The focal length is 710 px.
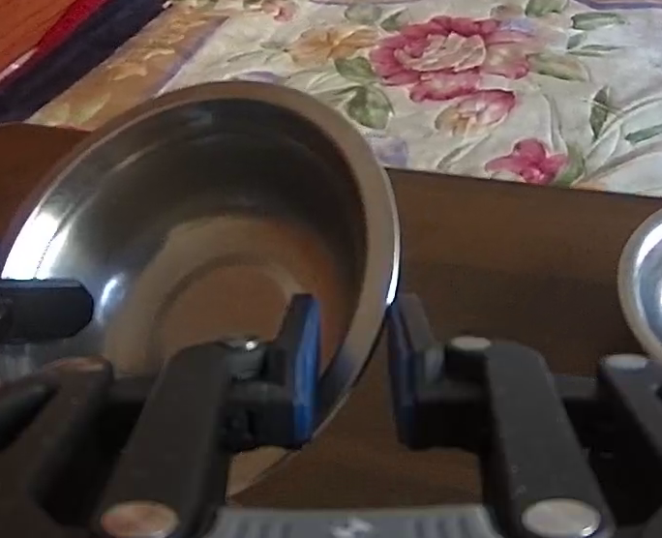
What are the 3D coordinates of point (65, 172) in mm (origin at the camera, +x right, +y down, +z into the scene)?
(-73, -25, 186)

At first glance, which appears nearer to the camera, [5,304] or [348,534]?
[348,534]

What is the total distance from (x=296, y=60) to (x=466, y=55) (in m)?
0.28

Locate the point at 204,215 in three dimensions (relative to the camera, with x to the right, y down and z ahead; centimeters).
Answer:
(-3.5, -1.4, 19.4)

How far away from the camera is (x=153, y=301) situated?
0.19 m

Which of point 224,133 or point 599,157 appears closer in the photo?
point 224,133

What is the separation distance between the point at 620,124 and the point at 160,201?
0.85m

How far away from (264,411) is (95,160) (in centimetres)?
12.0

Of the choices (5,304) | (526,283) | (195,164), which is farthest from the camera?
(526,283)

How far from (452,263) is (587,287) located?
76 millimetres

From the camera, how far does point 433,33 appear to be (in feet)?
3.80

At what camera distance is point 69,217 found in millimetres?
190

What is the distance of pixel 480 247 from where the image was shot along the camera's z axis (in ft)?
1.29

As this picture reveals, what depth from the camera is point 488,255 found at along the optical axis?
38.8 centimetres

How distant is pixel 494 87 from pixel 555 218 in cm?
67.0

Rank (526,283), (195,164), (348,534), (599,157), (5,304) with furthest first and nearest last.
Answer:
(599,157), (526,283), (195,164), (5,304), (348,534)

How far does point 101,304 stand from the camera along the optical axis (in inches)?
7.60

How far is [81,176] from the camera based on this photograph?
0.19 m

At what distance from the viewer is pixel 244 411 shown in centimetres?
9.2

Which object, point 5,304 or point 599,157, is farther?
point 599,157

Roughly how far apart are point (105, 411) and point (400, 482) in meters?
0.24

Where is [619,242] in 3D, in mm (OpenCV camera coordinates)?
(160, -11, 375)

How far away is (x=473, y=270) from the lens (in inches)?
15.03
